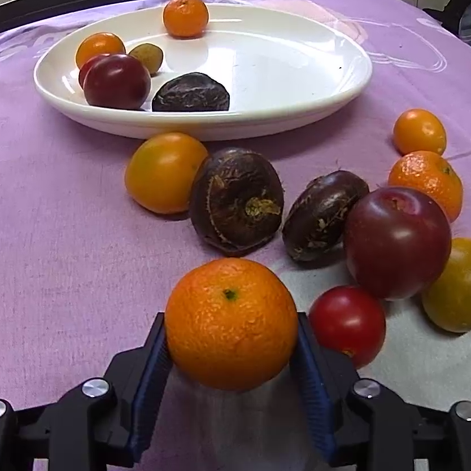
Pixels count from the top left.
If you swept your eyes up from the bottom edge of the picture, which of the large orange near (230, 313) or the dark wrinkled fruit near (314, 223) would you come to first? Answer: the large orange
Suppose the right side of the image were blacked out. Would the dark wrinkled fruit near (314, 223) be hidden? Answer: yes
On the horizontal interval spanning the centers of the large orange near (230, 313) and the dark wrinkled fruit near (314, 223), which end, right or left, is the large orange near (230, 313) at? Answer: left
